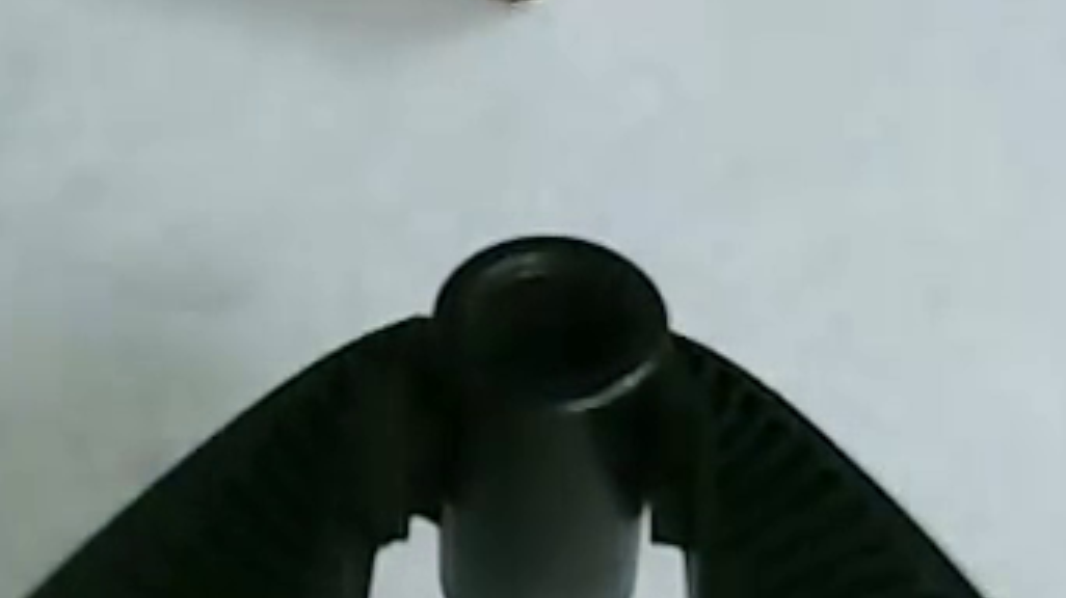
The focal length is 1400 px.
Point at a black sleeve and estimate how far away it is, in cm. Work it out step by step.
Position in the image: (547, 487)
Edge pixels: (448, 447), (647, 449)
Size in pixels = √((647 - 448)² + (449 - 447)²) = 199 px
Real size ≈ 1.7 cm
Distance = focal length × real size / size in pixels = 1400 × 1.7 / 199 = 12.0 cm
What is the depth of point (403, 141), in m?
0.260
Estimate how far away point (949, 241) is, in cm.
26.1
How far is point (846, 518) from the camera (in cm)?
10.4
